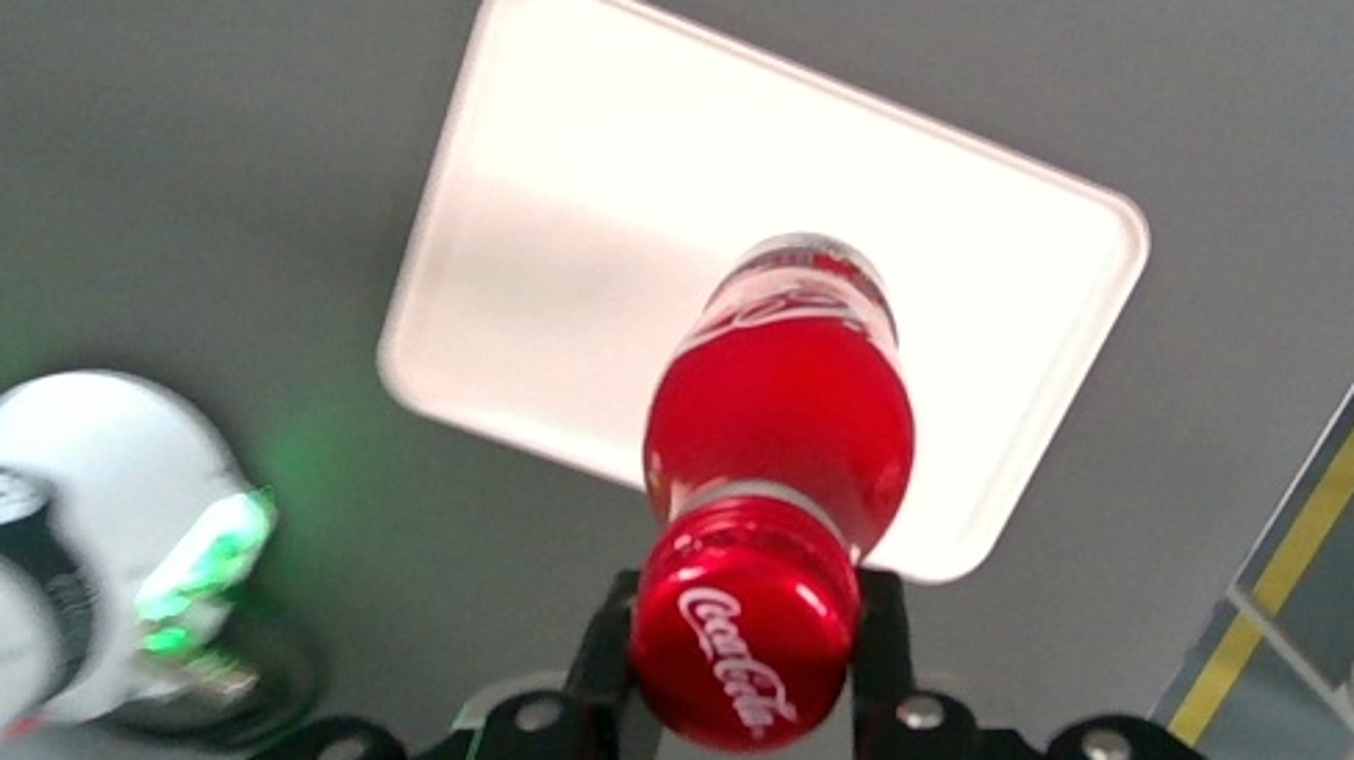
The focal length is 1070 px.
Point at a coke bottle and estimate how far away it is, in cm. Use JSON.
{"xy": [781, 420], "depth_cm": 17.1}
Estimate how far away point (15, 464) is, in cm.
54.3
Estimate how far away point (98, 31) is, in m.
0.52
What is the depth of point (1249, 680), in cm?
166.2
